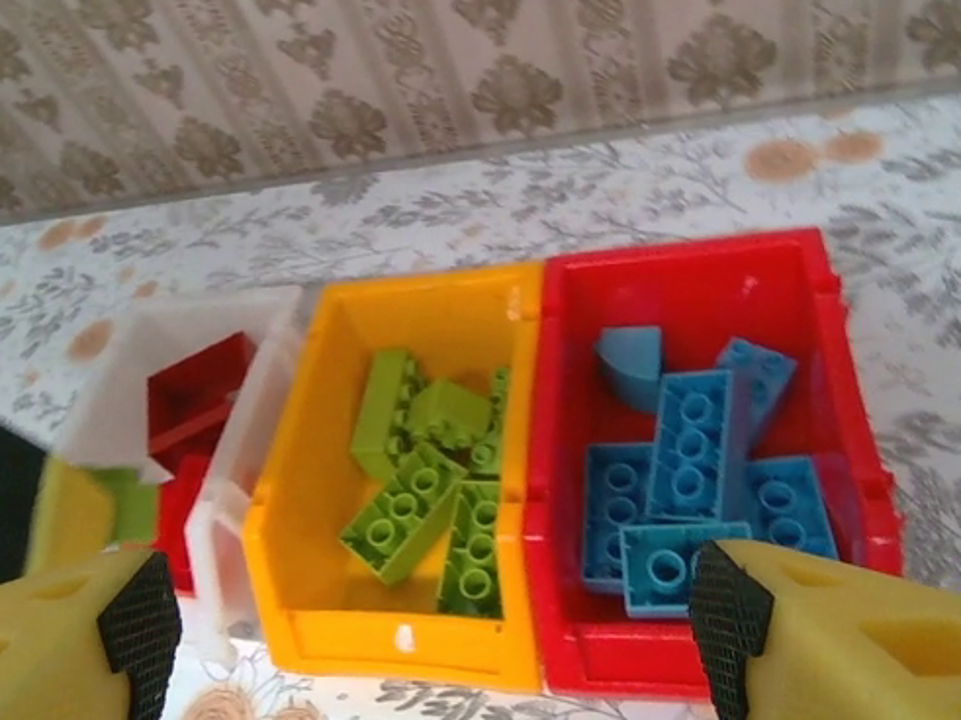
For the next grasp on the blue brick @ x=703, y=405, shift left or shift right? Answer in a sentence.
=> Aligning the TCP with the blue brick @ x=703, y=405 requires a shift to the right.
For the next grasp on the blue lego @ x=617, y=466, shift left or shift right? Answer in a sentence.
=> Aligning the TCP with the blue lego @ x=617, y=466 requires a shift to the right.
For the next grasp on the red container @ x=760, y=288, shift left or shift right? Answer in a sentence.
=> Aligning the TCP with the red container @ x=760, y=288 requires a shift to the right.
For the next grasp on the teal-blue lego @ x=629, y=349, shift left or shift right? Answer in a sentence.
=> Aligning the TCP with the teal-blue lego @ x=629, y=349 requires a shift to the right.
Measured only along the gripper's pointing direction, how far away from the fingertips is the red container @ x=760, y=288, in mm? A rough figure will do. Answer in a sentence.
=> The approach-axis offset between the TCP and the red container @ x=760, y=288 is 238mm.
What's the distance to the teal-blue lego @ x=629, y=349 from the camera position, in mm? A rough figure will do. Tell me briefly.
=> The camera is separated from the teal-blue lego @ x=629, y=349 by 367mm.
How far ahead along the tool axis is the blue brick @ x=703, y=405 from the TCP, in mm? A rough figure will do. Answer in a sentence.
=> The forward distance from the fingertips along the approach axis to the blue brick @ x=703, y=405 is 201mm.
